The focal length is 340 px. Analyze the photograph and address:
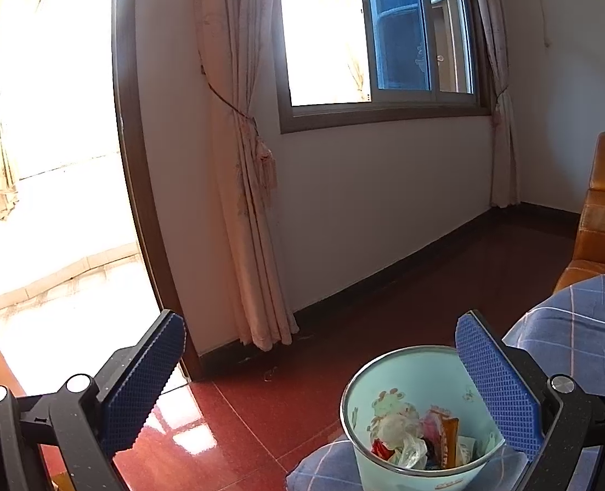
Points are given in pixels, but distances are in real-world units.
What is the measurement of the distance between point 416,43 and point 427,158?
707 millimetres

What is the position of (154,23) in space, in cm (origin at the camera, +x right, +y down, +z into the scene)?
(-46.8, -66.9, 80.4)

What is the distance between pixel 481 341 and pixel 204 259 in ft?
3.648

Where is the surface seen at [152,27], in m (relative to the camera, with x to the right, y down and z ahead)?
(-0.474, -0.654, 0.805)

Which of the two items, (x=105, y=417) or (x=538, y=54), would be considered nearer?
(x=105, y=417)

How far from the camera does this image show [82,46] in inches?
41.24

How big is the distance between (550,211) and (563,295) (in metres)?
2.385

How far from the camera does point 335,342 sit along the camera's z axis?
55.65 inches

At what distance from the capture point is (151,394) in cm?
8.9

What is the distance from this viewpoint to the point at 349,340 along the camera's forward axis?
142.2 centimetres

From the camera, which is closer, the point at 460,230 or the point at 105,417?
the point at 105,417

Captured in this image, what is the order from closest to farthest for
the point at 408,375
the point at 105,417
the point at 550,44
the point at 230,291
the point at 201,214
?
1. the point at 105,417
2. the point at 408,375
3. the point at 201,214
4. the point at 230,291
5. the point at 550,44

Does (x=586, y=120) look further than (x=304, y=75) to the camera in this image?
Yes

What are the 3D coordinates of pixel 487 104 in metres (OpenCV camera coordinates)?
(1.406, -1.051, 2.131)

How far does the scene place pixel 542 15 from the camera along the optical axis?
1.682 metres

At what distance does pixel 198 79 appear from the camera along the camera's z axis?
3.093ft

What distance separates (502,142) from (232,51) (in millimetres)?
2192

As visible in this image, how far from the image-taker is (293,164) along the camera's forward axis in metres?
1.268

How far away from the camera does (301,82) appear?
4.161 ft

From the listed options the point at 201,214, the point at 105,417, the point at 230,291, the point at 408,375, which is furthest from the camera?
the point at 230,291

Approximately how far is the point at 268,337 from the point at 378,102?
1193 mm

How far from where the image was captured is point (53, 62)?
0.995 metres

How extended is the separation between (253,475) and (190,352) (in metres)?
0.529
